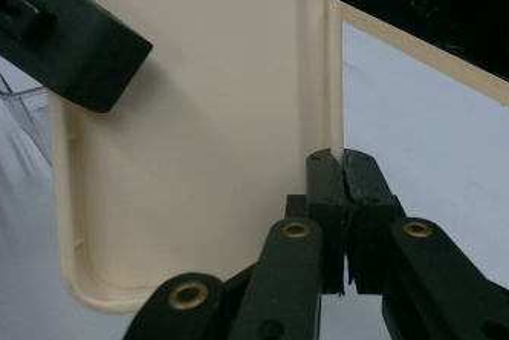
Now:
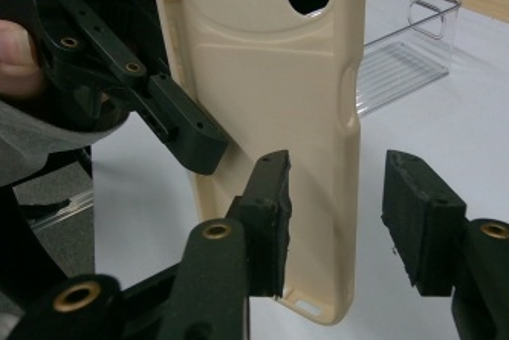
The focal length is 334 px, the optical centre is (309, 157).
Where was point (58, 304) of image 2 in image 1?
on the gripper
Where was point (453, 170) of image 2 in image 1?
hidden
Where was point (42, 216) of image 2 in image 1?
out of view
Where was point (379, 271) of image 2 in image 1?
hidden
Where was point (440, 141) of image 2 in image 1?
hidden
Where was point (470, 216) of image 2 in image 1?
hidden
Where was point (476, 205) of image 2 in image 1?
hidden
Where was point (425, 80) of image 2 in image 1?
hidden
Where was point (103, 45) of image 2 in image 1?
out of view
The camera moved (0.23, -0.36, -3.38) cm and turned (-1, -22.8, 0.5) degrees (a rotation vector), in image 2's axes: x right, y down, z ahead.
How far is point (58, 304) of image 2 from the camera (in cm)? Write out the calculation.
In image 1: it moves with the camera, so can't triangulate
Depth by eye ≈ 5.4 cm
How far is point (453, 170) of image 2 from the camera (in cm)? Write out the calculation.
In image 1: hidden, so can't triangulate
Depth by eye ≈ 26.3 cm
